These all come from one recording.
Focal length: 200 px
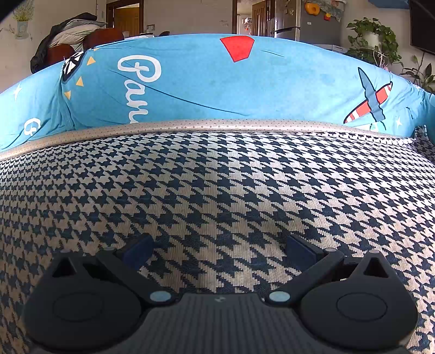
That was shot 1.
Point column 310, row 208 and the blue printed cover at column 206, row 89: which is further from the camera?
the blue printed cover at column 206, row 89
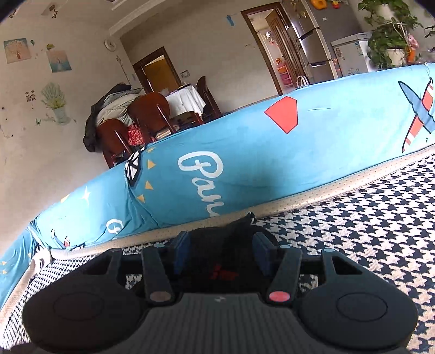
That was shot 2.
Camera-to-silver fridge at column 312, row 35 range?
~149.4 centimeters
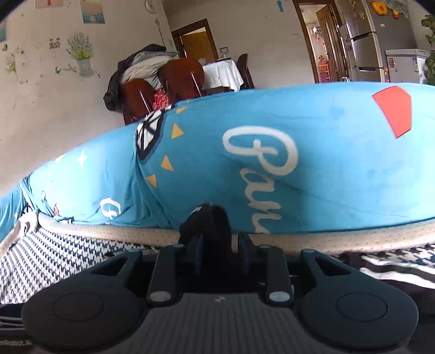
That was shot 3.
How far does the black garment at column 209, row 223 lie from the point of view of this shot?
~15.8 centimeters
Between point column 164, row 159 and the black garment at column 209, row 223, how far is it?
~14.7 centimeters
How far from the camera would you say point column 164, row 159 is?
~26.9 centimeters
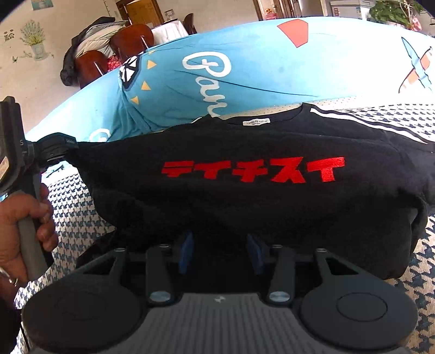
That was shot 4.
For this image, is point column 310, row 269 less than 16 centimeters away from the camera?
yes
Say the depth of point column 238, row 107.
~34.7 centimeters
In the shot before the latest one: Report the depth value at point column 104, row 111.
~143.8 centimeters
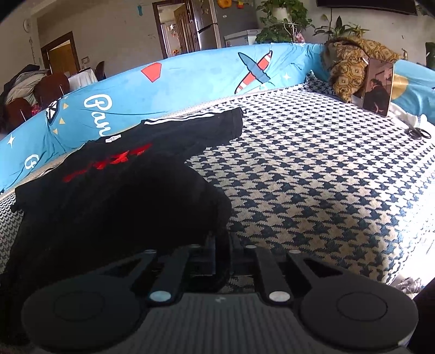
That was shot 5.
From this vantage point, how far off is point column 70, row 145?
~45.9 centimeters
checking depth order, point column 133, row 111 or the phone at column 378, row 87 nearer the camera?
the phone at column 378, row 87
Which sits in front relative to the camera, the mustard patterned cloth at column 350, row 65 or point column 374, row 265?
point column 374, row 265
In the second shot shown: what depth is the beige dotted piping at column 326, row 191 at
~30.7 centimeters
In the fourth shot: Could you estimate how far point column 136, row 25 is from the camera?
~104.2 centimeters
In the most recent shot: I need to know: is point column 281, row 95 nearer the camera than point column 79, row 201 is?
no
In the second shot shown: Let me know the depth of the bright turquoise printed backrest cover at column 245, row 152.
~34.8 centimeters
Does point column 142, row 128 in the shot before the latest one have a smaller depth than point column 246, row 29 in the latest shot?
yes
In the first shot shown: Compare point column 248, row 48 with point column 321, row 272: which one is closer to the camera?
point column 321, row 272
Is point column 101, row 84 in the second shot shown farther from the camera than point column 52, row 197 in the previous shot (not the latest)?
yes
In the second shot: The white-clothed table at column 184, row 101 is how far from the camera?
~175.7 centimeters
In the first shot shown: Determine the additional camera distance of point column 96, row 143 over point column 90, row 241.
~13.8 centimeters
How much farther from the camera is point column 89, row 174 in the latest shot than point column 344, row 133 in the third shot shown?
15.5 centimeters
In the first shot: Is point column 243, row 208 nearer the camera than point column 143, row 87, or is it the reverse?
point column 243, row 208
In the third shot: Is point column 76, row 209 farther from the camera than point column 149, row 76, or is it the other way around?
point column 149, row 76
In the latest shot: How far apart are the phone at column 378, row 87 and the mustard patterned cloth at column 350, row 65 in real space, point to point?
~9.3 centimeters
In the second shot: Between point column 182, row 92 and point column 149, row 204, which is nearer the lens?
point column 149, row 204
